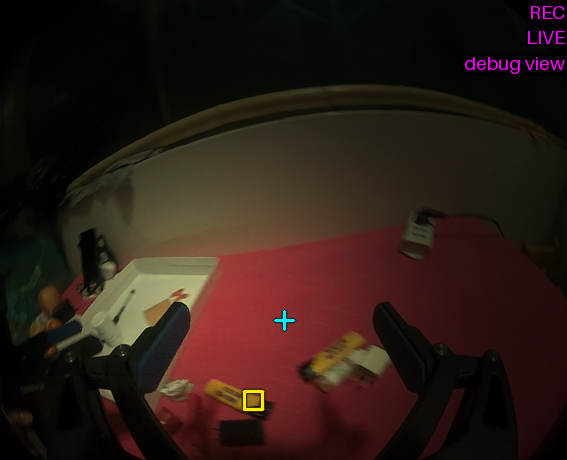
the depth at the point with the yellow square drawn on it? Approx. 17.7 cm
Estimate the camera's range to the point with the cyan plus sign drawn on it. Approx. 28.4 cm
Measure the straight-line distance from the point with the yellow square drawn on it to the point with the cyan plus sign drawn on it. Approx. 12.4 cm
